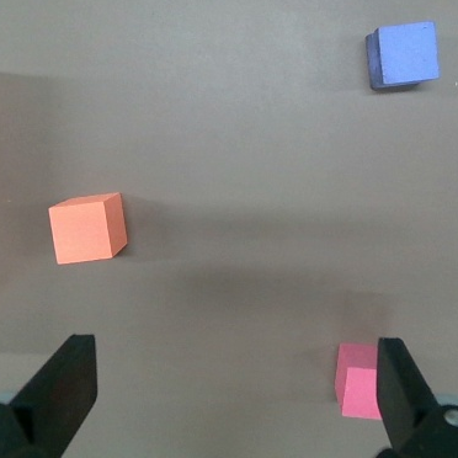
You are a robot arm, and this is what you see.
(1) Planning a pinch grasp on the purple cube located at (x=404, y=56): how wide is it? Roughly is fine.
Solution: Around 8 cm
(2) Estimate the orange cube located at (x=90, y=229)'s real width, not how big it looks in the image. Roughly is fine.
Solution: Around 8 cm
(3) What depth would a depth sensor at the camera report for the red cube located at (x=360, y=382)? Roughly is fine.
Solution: Around 52 cm
